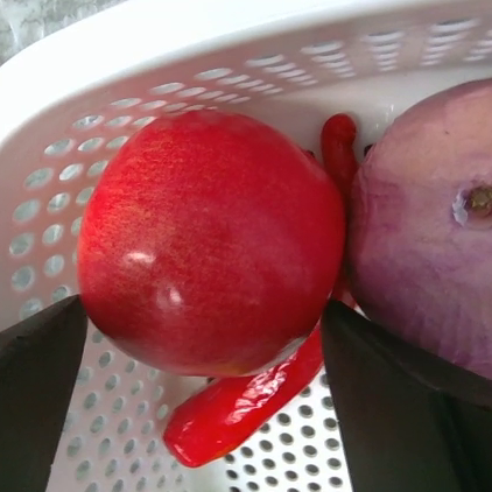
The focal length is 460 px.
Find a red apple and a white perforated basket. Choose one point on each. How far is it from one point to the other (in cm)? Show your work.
Red apple: pixel (211, 241), depth ≈ 10.7 cm
White perforated basket: pixel (289, 50), depth ≈ 8.8 cm
Offset across the image ≈ 3.9 cm
Depth offset = 10.7 - 8.8 = 1.9 cm
Straight-line distance = √(offset across the image² + depth offset²) = √(3.9² + 1.9²) = 4.3 cm
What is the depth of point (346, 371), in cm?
11.9
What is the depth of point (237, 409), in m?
0.17
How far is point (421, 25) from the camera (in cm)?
7.9
